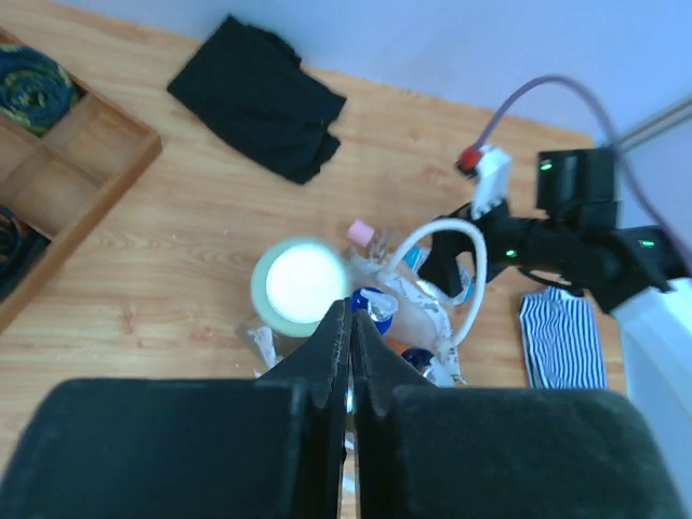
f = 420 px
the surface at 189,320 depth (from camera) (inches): 20.6
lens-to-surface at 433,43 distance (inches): 24.4
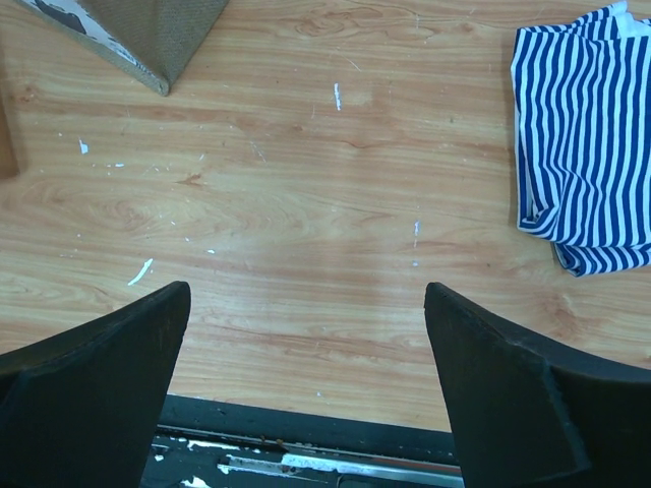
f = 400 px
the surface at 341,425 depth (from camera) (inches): 14.0
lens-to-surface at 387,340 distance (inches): 14.0
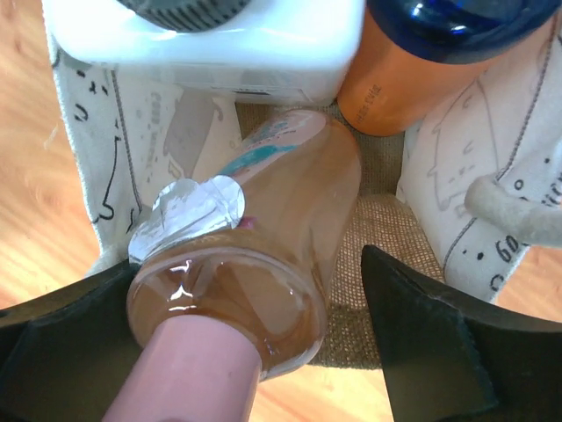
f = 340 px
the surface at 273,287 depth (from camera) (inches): 3.5
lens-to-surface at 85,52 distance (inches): 3.6
